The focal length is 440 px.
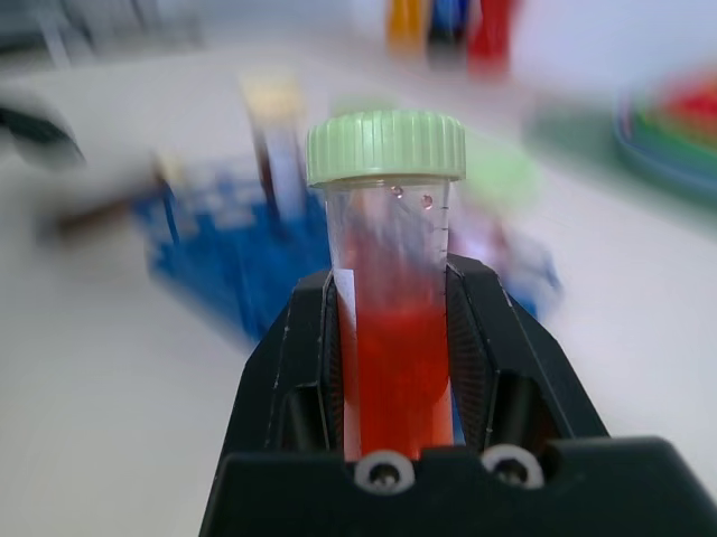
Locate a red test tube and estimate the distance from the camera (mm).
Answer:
(394, 337), 89 mm

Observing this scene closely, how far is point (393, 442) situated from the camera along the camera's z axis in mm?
95

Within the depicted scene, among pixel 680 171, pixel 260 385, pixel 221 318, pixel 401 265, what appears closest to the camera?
pixel 260 385

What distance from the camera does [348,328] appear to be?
0.09m

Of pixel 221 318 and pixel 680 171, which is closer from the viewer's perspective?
pixel 221 318

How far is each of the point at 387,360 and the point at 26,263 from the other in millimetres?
331

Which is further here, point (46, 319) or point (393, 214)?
point (46, 319)

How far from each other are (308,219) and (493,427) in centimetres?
23.5

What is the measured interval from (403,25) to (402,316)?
31.77 inches

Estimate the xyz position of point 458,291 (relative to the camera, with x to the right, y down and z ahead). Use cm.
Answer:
(2.0, 0.5, 8.7)

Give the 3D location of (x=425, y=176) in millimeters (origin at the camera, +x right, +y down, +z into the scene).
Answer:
(13, -17, 82)

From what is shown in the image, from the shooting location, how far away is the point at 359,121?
7.9 centimetres

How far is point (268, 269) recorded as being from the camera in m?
0.25

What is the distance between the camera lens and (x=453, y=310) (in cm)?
9.0

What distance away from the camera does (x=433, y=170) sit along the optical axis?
0.08m

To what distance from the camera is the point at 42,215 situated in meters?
0.36

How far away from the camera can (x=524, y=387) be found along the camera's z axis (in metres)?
0.06
